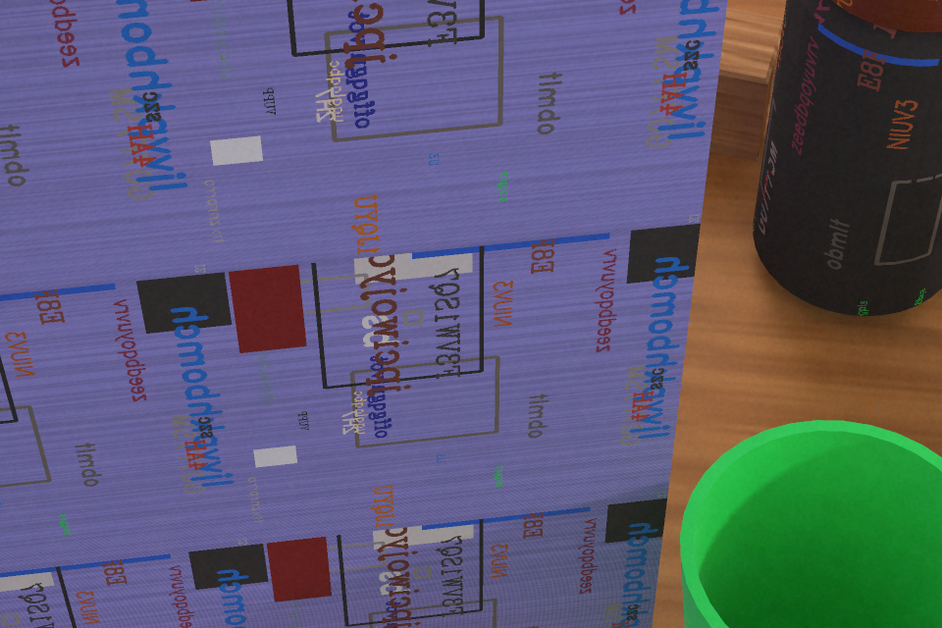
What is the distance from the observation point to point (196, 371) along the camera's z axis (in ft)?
1.42

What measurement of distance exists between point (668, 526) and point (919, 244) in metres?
0.11

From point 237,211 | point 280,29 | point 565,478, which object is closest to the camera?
point 280,29

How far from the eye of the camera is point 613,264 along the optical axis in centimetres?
42.5

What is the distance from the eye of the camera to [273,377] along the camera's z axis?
438 mm

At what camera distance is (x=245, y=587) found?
49.8 centimetres

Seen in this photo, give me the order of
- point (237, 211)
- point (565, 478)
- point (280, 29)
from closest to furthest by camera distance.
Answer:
1. point (280, 29)
2. point (237, 211)
3. point (565, 478)

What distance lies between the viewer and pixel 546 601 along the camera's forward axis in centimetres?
52.0

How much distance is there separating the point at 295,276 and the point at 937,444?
0.26 metres

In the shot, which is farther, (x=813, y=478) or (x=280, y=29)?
(x=813, y=478)

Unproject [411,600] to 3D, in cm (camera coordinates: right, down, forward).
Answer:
(-1.4, 6.7, 51.2)

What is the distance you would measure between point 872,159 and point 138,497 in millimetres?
230

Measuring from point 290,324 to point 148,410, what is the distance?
0.04m

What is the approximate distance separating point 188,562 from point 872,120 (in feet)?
0.72

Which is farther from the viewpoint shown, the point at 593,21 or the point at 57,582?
the point at 57,582

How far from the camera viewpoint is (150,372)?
1.417 feet

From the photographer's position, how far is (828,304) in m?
0.64

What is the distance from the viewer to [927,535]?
500 millimetres

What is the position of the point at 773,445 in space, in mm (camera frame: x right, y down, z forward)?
(68, 30, 493)

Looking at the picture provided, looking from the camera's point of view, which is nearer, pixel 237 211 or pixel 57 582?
pixel 237 211

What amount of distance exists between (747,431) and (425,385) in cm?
19.3

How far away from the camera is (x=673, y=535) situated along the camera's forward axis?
597mm

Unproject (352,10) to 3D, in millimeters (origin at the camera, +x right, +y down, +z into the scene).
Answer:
(-20, -51, 363)
